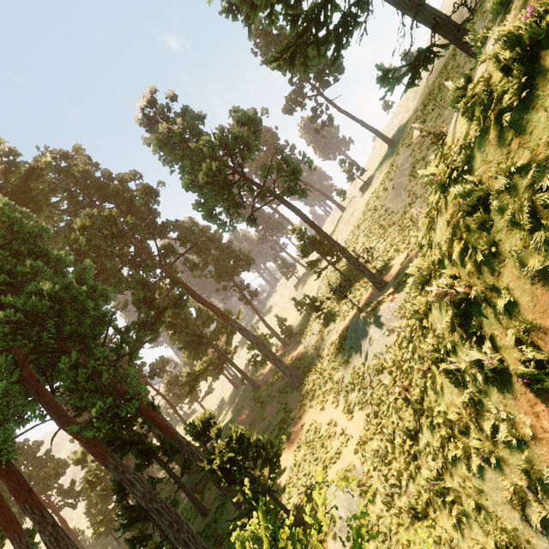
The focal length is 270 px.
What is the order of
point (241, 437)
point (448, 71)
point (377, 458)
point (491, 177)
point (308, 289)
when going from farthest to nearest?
point (308, 289), point (448, 71), point (241, 437), point (377, 458), point (491, 177)

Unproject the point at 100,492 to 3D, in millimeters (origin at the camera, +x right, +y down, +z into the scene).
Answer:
(-22148, 27836, 35000)

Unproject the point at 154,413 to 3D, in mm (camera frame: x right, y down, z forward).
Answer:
(-6447, 7510, 14789)

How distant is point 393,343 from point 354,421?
441 cm

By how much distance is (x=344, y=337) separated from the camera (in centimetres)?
2064

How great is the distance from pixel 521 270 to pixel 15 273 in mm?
22309

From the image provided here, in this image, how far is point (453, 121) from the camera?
554cm

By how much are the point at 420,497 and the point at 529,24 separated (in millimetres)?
10360

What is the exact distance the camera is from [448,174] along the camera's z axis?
16.8 feet

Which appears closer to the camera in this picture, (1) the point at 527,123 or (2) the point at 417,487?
(1) the point at 527,123

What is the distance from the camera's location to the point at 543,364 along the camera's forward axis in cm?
410

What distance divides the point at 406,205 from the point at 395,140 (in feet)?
76.7

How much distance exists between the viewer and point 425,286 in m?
7.55

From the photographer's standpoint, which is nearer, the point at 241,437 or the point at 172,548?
the point at 241,437

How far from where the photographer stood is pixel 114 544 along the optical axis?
41031 mm

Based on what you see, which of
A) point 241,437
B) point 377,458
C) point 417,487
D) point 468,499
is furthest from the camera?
point 241,437

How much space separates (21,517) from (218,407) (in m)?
32.6

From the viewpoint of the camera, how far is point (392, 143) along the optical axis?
4091cm

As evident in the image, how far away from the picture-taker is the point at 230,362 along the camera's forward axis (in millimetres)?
34031

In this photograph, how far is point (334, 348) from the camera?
2147 cm

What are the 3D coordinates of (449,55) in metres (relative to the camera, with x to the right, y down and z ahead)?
(17.52, -21.89, 27.42)

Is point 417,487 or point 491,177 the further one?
point 417,487

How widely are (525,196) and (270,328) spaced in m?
37.4
